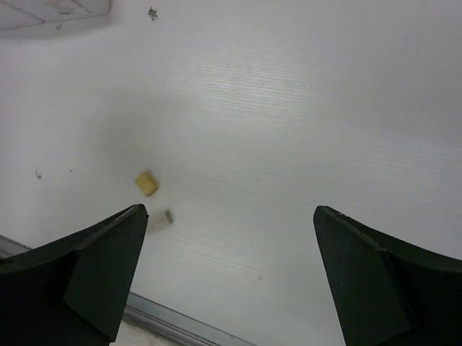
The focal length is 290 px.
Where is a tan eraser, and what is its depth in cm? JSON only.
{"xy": [146, 182], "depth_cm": 42.5}
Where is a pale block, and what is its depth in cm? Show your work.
Position in the image: (159, 220)
Edge pixels: (156, 213), (162, 229)
Apparent size = sqrt((162 - 156)**2 + (229 - 213)**2) = 17 px
True size ~ 2.6 cm
Distance = focal length * true size / apparent size = 290 * 2.6 / 17 = 44.4 cm
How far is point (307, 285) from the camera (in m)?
0.36
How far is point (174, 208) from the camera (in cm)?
42.3
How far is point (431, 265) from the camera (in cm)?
6.8
